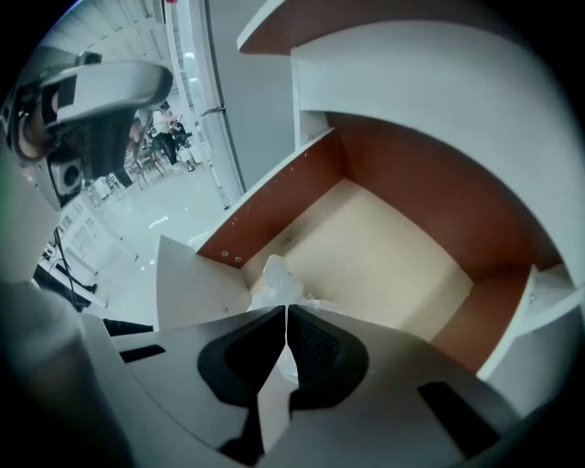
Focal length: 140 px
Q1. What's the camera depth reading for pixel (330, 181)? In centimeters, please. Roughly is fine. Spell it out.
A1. twenty-three centimetres

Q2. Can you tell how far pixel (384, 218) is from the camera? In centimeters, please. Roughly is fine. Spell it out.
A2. nineteen centimetres

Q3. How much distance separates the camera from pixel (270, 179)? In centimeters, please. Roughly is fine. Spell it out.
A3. seventeen centimetres

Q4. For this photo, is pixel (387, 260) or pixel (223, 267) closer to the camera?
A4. pixel (387, 260)

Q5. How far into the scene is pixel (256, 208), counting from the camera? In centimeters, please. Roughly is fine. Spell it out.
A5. nineteen centimetres

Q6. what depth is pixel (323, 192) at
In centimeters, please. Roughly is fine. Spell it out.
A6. twenty-four centimetres

